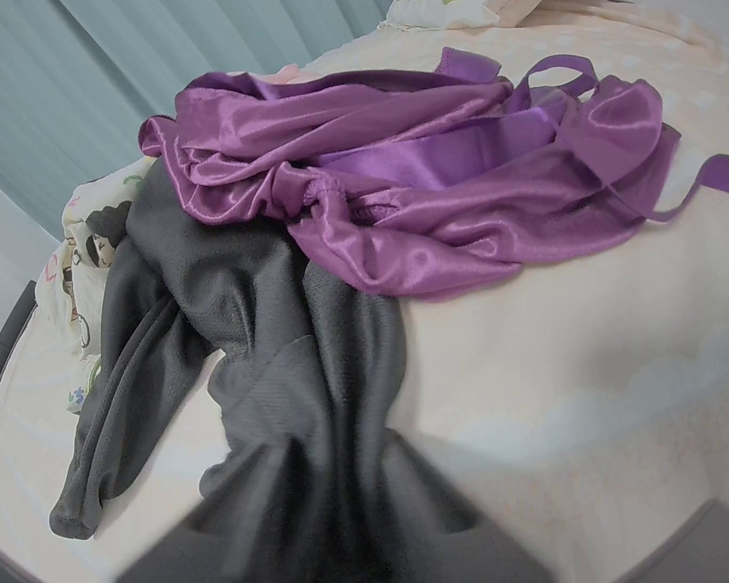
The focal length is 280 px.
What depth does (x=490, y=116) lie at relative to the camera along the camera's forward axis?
0.092m

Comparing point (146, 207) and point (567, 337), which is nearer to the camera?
point (567, 337)

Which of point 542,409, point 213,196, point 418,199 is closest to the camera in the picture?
point 542,409

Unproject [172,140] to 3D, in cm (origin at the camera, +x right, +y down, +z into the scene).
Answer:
(-11.0, -9.0, 12.5)

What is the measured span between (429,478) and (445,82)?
0.164m

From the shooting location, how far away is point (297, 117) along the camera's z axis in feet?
0.351

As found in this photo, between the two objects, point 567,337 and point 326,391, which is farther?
point 326,391

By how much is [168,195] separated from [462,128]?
15.1 cm

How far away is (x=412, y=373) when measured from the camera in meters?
0.102

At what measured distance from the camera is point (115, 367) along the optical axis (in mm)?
100

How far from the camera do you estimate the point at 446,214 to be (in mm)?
94

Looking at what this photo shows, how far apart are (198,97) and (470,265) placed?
0.514ft

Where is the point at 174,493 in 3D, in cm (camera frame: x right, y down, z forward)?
(-8.5, 9.5, 9.1)

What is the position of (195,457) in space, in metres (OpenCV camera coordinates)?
(-0.075, 0.077, 0.100)

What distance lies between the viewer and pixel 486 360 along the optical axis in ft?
0.282

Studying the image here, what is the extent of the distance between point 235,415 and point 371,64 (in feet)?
1.666

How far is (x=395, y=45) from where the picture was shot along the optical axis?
408 mm

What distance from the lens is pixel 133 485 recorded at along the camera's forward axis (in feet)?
0.323

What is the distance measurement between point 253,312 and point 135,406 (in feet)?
0.273

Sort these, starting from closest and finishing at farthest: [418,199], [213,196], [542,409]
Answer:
[542,409] → [418,199] → [213,196]

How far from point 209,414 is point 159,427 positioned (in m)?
0.034

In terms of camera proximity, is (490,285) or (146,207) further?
(146,207)

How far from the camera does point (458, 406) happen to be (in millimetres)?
80
